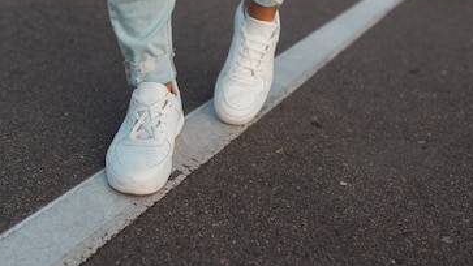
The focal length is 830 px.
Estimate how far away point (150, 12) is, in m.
1.36
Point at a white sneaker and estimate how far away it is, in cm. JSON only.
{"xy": [246, 69], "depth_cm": 155.2}
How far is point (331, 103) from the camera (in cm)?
165.3
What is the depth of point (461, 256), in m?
1.24
